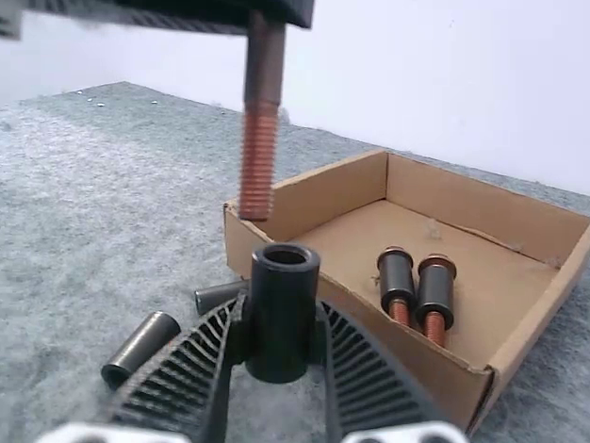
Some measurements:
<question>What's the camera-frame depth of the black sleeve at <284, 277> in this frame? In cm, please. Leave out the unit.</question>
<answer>10.4</answer>
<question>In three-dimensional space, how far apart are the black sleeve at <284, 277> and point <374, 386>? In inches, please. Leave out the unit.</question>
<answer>1.3</answer>
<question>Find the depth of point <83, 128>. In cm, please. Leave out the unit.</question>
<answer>43.2</answer>
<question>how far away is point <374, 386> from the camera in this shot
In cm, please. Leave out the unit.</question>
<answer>8.5</answer>
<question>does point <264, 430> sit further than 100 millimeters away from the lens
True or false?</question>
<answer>true</answer>
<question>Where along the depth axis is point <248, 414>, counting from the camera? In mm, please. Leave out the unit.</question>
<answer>164</answer>
